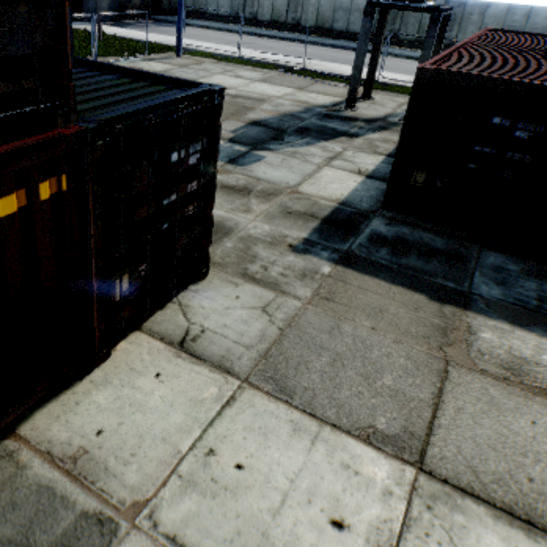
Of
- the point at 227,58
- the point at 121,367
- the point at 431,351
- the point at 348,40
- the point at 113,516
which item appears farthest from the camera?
the point at 348,40

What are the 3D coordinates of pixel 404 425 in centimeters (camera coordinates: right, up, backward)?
(143, -167, -614)

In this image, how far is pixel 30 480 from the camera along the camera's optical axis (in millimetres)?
4733

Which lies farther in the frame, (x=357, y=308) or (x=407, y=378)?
(x=357, y=308)

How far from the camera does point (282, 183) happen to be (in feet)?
38.5

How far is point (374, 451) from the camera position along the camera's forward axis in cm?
575

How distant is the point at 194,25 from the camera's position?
37355mm

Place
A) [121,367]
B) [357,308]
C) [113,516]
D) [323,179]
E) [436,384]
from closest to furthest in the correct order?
[113,516], [121,367], [436,384], [357,308], [323,179]

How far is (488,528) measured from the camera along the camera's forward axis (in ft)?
17.2

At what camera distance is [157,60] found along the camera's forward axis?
23.0 meters

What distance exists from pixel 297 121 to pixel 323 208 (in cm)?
660

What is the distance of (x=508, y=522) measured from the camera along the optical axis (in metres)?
5.35

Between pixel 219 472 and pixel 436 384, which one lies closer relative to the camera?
pixel 219 472

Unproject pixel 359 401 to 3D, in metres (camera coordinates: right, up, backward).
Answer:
(0.97, -1.48, -6.32)

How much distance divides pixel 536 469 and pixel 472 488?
0.85m

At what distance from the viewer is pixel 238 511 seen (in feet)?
16.1

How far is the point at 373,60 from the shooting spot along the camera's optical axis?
19.4m

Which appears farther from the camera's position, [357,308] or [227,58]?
[227,58]

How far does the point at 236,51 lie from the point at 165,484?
2710 centimetres

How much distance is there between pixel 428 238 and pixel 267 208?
3176mm

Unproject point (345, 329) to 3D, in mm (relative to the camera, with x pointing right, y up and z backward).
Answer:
(968, -753, -7448)

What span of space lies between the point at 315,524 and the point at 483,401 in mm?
2851

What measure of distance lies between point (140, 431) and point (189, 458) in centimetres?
61
